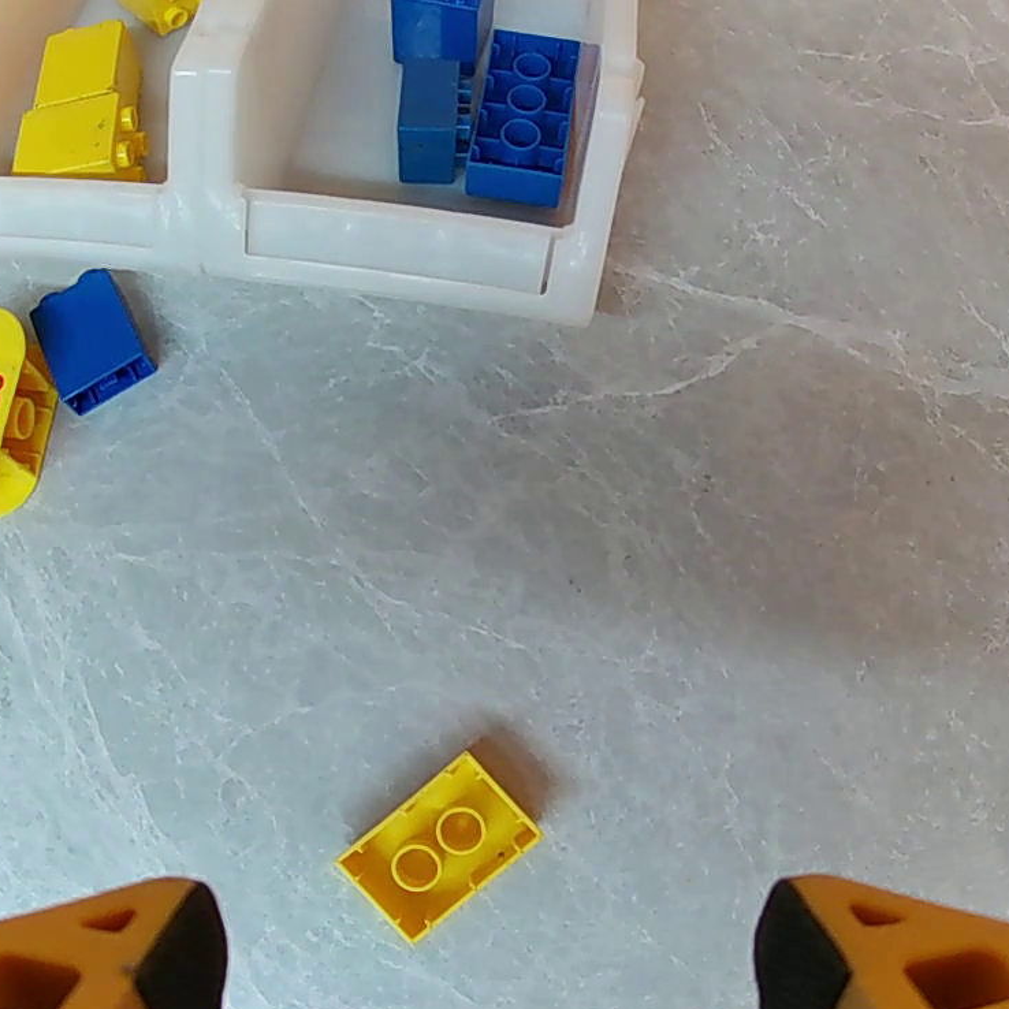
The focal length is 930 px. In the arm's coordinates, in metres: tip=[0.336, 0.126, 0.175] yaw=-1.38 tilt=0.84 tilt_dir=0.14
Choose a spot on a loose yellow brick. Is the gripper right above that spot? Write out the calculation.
Loose yellow brick: at (438, 849)
Spot straight below the gripper: (449, 827)
Error right in the image ≈ -0.003 m
Error up in the image ≈ -0.006 m
Image right, in the arm's axes = (cos(yaw), sin(yaw)) = (cos(-1.38), sin(-1.38)) = (0.190, -0.982)
Image up, in the arm's axes = (-sin(yaw), cos(yaw)) = (0.982, 0.190)
Move = error right * image right + error up * image up = -0.003 * (0.190, -0.982) + (-0.006) * (0.982, 0.190) = (-0.006, 0.002) m
Goal = tip + move = (0.336, 0.126) + (-0.006, 0.002) = (0.330, 0.128) m
Distance to move = sqrt((-0.006)^2 + 0.002^2) = 0.006 m
Lined up (within 0.02 m)? 0.006 < 0.02, so yes
